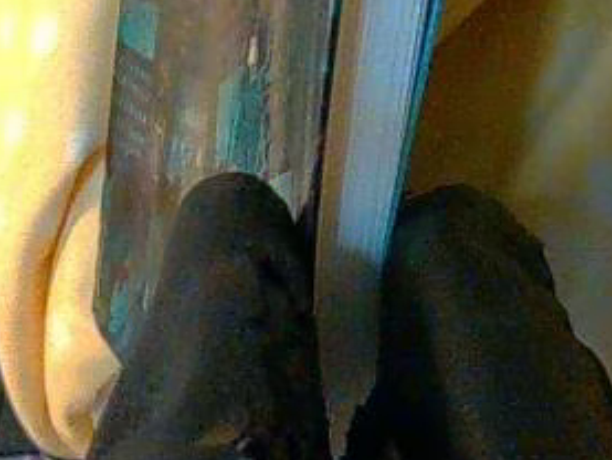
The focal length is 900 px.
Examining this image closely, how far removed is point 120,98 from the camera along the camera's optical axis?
192 mm

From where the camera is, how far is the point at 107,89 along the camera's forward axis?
201 mm

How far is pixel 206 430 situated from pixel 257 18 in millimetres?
62

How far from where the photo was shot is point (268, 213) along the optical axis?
78 millimetres

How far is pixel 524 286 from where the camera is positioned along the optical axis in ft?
0.24

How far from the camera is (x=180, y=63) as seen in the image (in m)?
0.15

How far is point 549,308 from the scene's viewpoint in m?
0.07

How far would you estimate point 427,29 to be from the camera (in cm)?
7.3

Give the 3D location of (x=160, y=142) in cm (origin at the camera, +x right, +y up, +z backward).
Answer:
(-2.7, 1.6, -16.3)

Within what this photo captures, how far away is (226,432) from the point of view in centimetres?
6.3

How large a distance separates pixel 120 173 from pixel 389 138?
125 mm

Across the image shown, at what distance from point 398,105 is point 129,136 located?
118 mm

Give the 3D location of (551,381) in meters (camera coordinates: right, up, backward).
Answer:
(0.018, -0.011, -0.067)

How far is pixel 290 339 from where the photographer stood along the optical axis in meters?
0.07

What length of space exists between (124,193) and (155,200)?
0.078 feet

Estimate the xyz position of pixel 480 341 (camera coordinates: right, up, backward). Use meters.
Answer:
(0.013, -0.008, -0.069)
